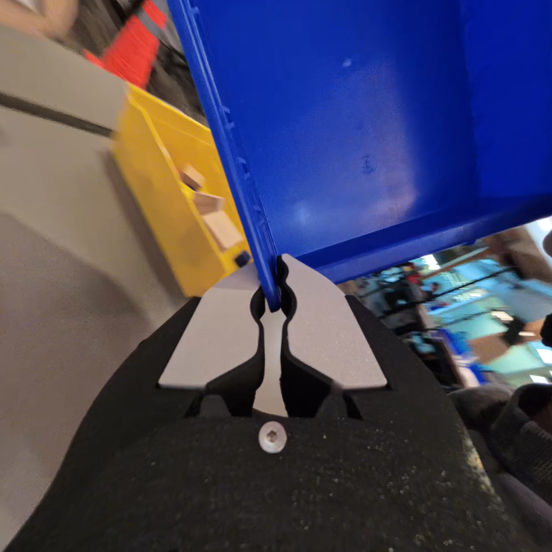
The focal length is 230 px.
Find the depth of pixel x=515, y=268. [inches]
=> Somewhere near 109.4 inches.
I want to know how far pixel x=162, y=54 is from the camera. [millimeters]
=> Looks like 2326 millimeters.
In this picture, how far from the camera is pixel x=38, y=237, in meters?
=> Roughly 0.235 meters.
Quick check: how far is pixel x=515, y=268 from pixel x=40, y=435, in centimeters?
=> It comes to 402.2 centimeters.
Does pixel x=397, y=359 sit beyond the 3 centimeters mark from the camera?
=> Yes
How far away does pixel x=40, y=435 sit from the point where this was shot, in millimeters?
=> Estimated at 178 millimeters.
